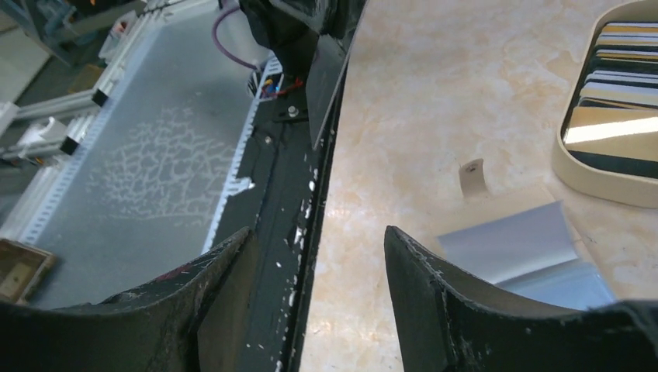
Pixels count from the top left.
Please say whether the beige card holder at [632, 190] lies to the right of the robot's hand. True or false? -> true
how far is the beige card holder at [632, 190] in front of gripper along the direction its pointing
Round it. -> 7 centimetres
